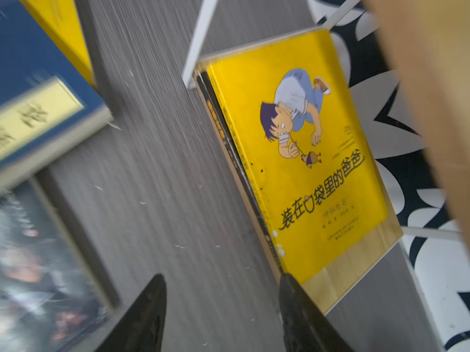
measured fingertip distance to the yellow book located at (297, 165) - 15.6 centimeters.
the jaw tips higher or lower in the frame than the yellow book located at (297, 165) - Lower.
